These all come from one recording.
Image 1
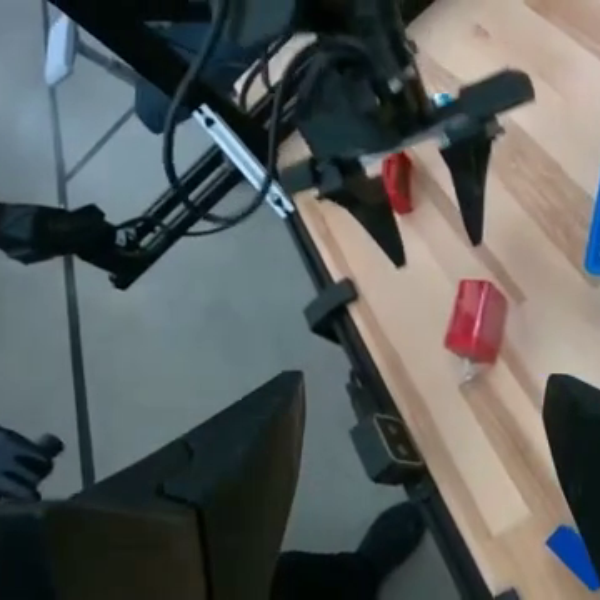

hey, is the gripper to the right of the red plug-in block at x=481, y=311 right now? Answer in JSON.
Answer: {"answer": false}
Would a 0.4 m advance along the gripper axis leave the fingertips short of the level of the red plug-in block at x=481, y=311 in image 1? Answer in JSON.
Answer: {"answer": false}
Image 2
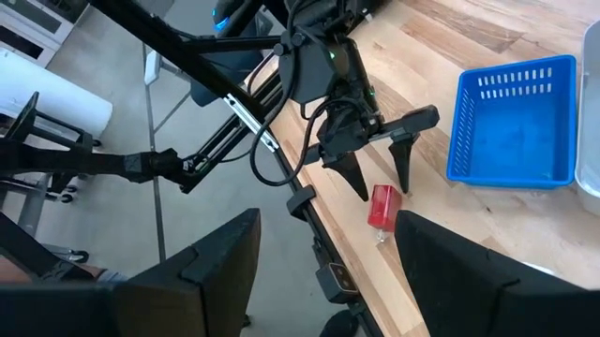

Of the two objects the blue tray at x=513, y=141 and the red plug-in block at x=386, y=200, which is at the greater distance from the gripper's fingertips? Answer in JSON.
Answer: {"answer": "blue tray"}
